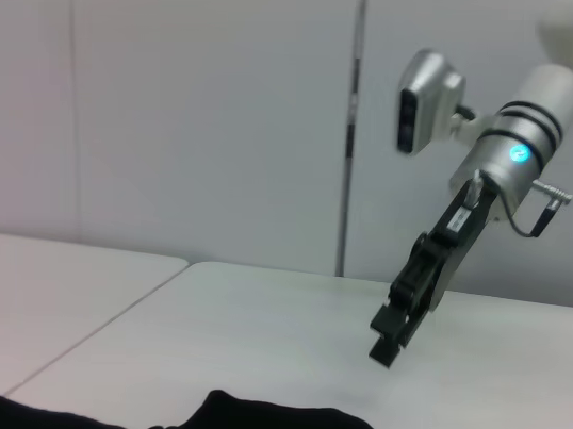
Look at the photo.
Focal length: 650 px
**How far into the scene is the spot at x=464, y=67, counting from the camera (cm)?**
Approx. 76.1 cm.

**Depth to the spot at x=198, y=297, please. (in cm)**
Approx. 75.1 cm.

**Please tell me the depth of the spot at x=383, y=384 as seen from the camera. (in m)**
Approx. 0.567 m.

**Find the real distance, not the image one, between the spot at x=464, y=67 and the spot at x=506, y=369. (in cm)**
Approx. 35.1 cm.

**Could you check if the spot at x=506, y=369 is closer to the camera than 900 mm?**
Yes.

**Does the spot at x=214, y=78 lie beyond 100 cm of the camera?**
No.

